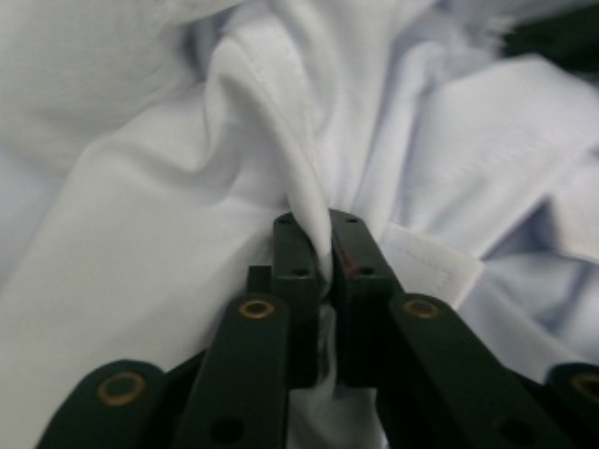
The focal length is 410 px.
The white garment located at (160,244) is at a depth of 12.0 cm.
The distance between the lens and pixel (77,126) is 14.8 cm.
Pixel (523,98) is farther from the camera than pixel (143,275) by 2.8 cm.
